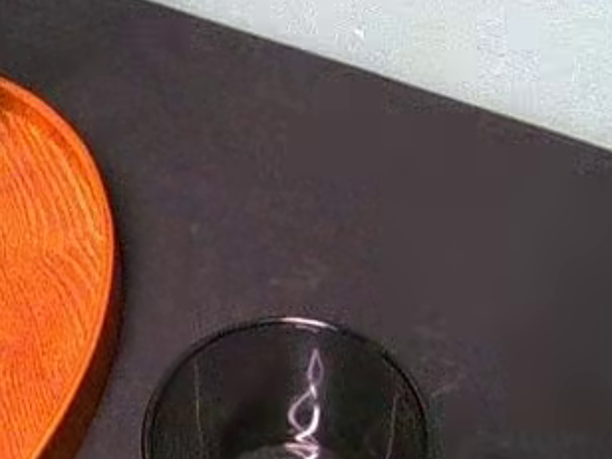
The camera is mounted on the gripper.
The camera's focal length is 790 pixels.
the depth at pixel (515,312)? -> 11.0in.
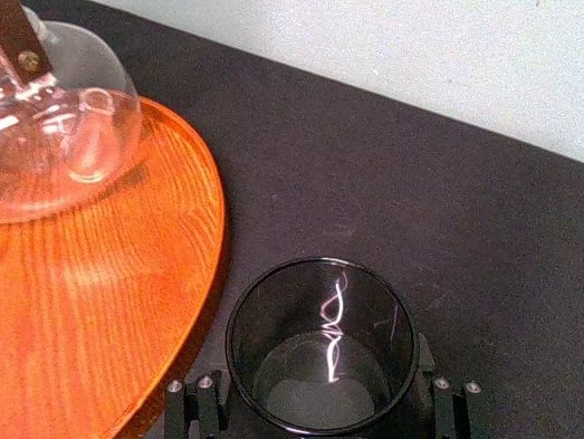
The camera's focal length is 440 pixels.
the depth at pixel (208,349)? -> 8.6in.
